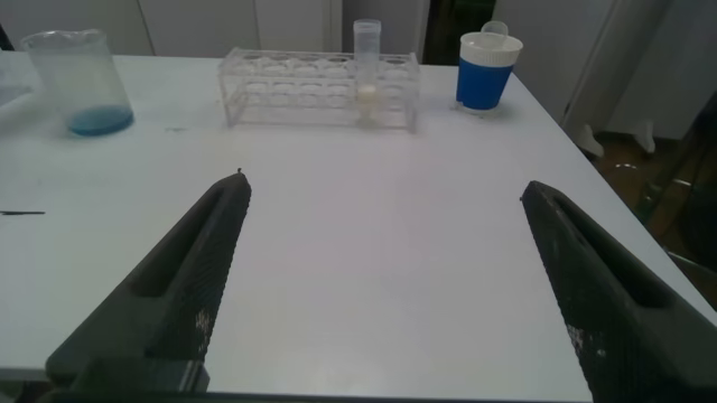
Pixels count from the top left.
The blue white-rimmed paper cup located at (486, 62) is roughly six centimetres across.
The physical length of the blue white-rimmed paper cup located at (486, 62) comes to roughly ten centimetres.
The blue white-rimmed paper cup located at (486, 62) lies at roughly forty-five centimetres from the camera.
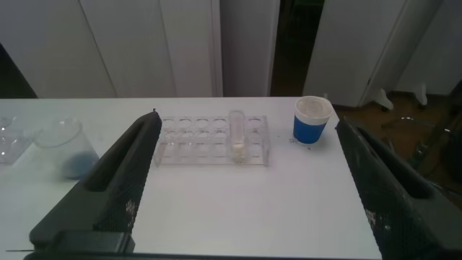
The blue white-rimmed paper cup located at (313, 107) lies at roughly forty-eight centimetres from the camera.
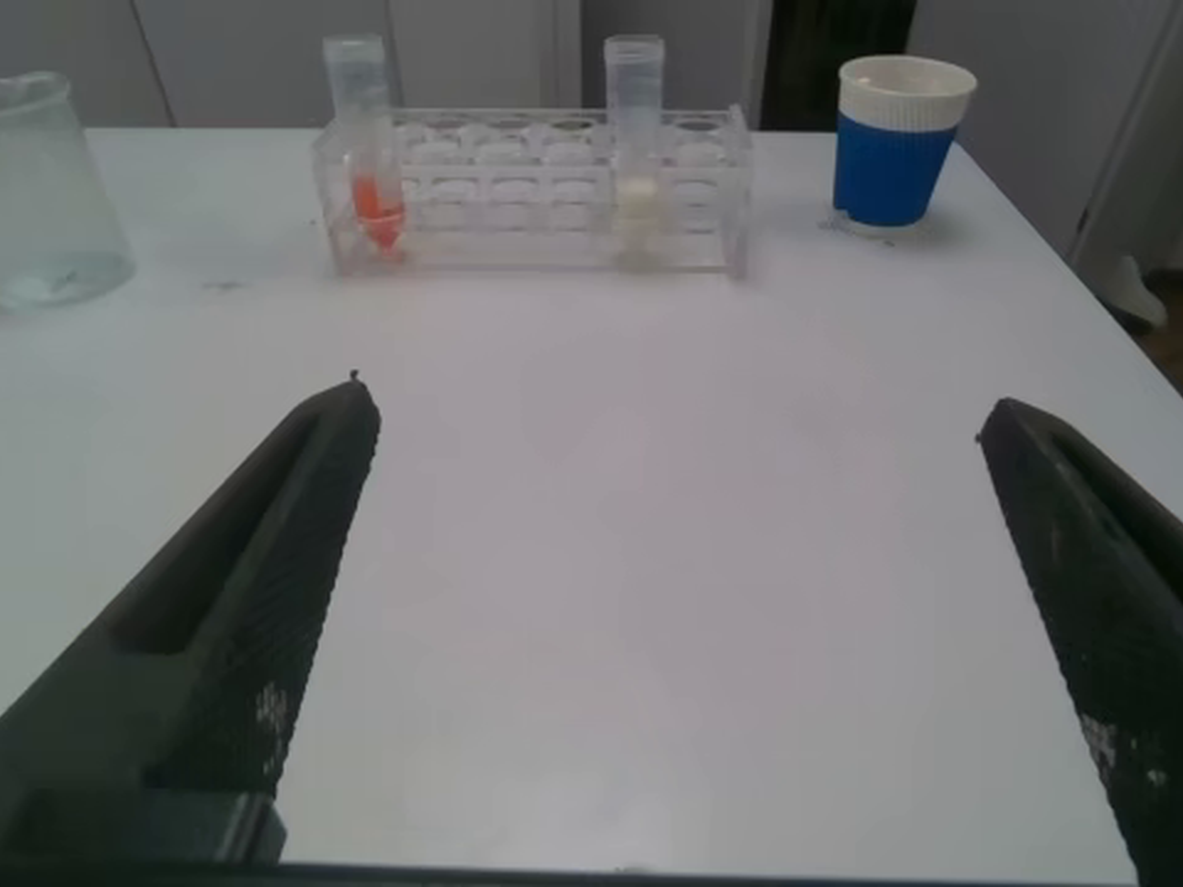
The blue paper cup located at (905, 94) lies at roughly forty-four centimetres from the camera.
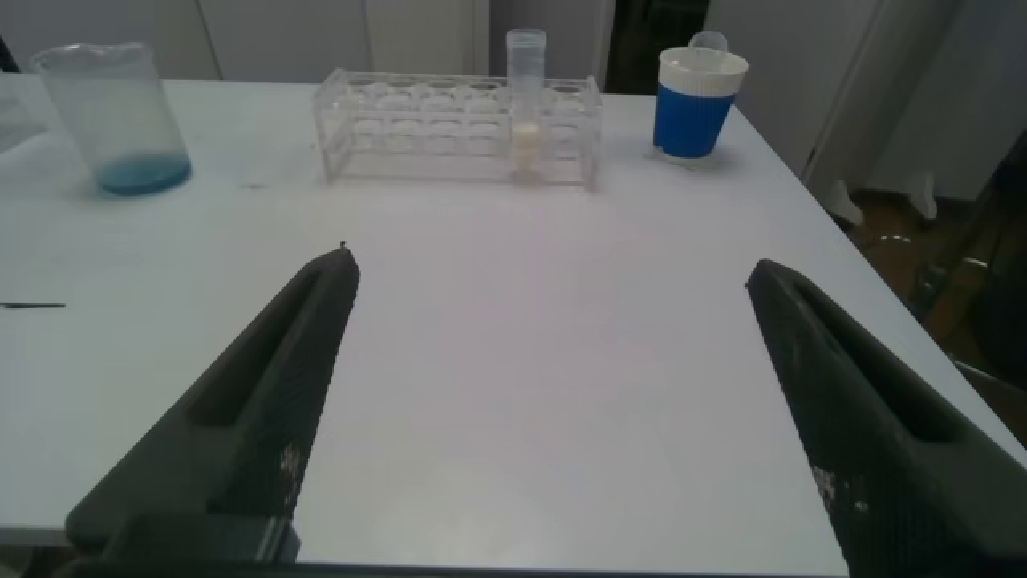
The blue white-rimmed paper cup located at (700, 71) lies at roughly forty-five centimetres from the camera.
